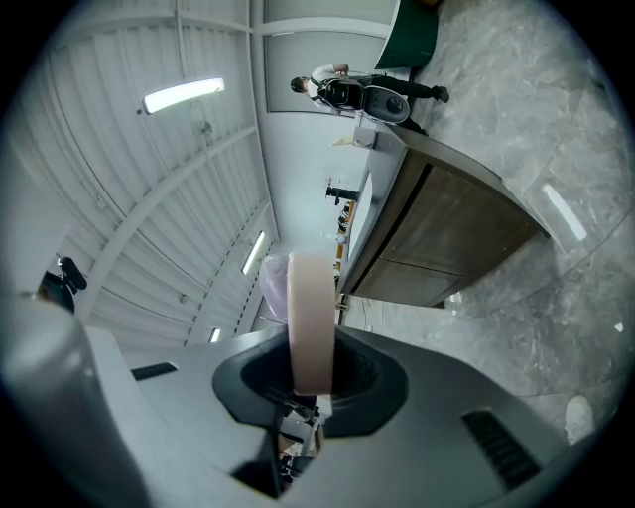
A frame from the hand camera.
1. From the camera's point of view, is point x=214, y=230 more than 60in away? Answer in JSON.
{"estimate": true}
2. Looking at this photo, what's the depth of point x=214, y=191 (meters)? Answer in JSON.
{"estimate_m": 2.211}
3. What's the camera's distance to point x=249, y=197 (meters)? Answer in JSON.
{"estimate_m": 3.335}
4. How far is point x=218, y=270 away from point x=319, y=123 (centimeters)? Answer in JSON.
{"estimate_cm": 371.1}
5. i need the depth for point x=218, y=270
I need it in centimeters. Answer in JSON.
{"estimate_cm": 288.9}
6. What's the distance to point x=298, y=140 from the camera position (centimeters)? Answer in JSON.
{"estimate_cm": 279.5}
